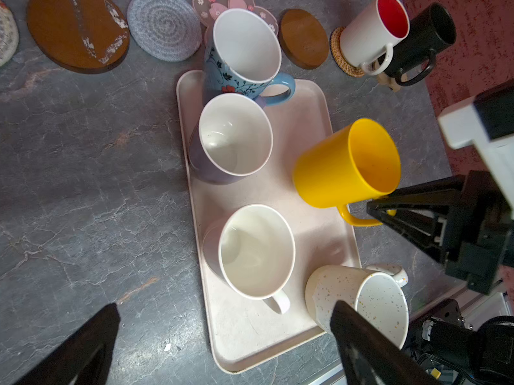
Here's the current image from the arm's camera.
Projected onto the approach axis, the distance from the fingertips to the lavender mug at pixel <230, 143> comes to 0.247 m.
